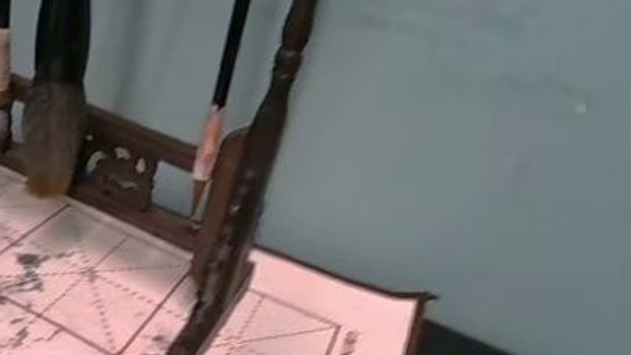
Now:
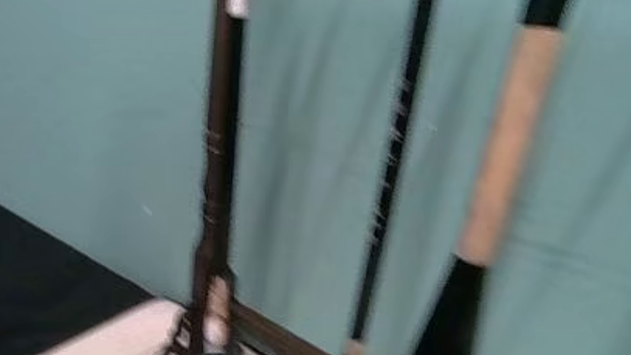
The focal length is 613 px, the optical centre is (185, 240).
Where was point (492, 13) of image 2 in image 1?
out of view
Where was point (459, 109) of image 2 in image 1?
out of view
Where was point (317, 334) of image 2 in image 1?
hidden
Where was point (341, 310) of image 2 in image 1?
[25, 62]
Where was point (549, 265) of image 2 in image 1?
out of view
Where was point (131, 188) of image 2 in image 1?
out of view
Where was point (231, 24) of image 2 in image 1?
out of view
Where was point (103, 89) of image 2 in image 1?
out of view
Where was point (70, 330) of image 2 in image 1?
out of view
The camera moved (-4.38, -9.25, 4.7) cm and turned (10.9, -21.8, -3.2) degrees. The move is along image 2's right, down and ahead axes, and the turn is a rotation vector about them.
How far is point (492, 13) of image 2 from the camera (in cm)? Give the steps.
Same point in image 1: out of view, so can't triangulate
Estimated depth ≈ 30.4 cm
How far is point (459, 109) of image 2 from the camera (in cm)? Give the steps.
Same point in image 1: out of view, so can't triangulate
Estimated depth ≈ 33.0 cm
